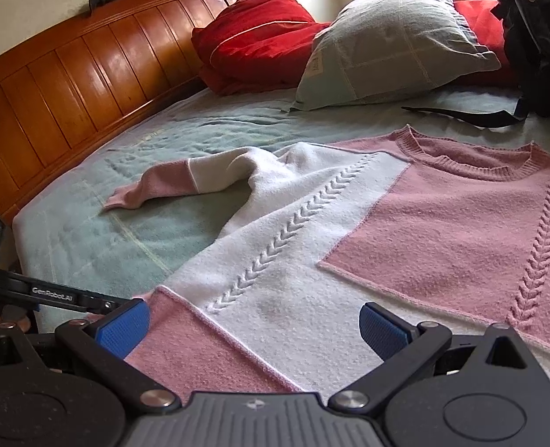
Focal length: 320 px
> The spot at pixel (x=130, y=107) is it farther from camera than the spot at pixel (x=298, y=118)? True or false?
True.
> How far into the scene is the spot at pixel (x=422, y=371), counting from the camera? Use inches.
2.7 in.
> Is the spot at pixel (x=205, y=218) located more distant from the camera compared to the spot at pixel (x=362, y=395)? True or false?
True.
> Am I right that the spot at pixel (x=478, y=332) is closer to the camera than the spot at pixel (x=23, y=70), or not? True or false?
True.
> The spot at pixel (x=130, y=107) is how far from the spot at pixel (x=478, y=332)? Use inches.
52.0 in.
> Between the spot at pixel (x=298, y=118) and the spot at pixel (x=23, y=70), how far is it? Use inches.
40.4 in.
